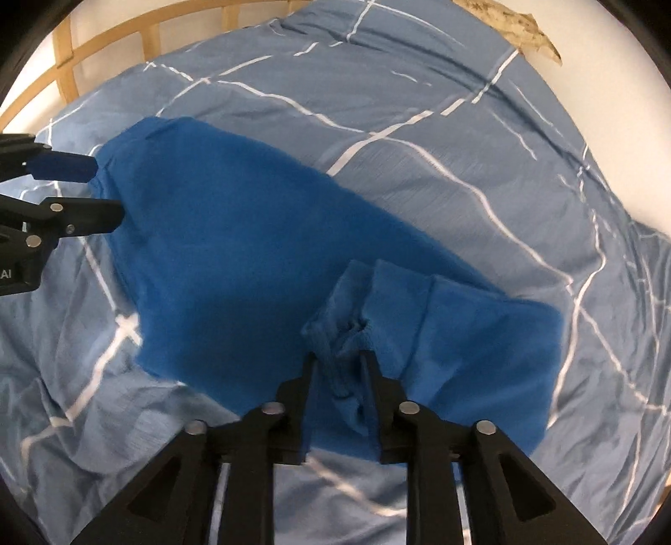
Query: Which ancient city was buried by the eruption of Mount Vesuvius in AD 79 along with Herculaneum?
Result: Pompeii was buried by that eruption along with Herculaneum.
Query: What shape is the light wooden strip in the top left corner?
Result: Curved, like an arc
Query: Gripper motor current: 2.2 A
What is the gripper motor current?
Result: The gripper motor current is 2.2 A.
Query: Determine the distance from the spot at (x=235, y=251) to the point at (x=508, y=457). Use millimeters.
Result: 175
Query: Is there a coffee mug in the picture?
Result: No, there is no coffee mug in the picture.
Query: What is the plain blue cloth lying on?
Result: A grey-blue sheet with white lines
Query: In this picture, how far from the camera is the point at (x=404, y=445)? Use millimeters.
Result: 65
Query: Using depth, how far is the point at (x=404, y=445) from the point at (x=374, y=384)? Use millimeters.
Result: 30
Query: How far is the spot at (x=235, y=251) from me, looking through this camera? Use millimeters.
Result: 159
